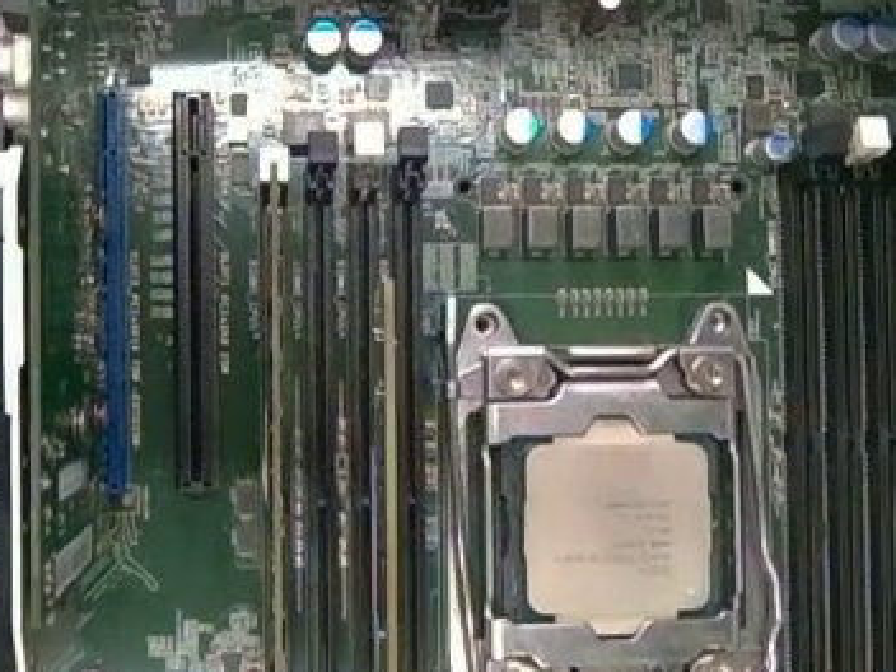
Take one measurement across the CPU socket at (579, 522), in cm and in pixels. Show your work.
Actual span ~ 7.6 cm
Endpoints: (443, 528), (766, 515)
Span in the image = sqrt((766 - 443)**2 + (528 - 515)**2) = 323 px
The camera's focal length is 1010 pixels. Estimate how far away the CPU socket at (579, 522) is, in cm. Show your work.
Depth = focal length * actual span / span in the image = 1010 * 7.6 / 323 = 23.8 cm
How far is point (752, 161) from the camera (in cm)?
24.1
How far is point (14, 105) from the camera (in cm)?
17.5
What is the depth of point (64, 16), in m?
0.179
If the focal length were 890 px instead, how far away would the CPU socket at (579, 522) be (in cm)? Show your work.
Depth = focal length * actual span / span in the image = 890 * 7.6 / 323 = 20.9 cm
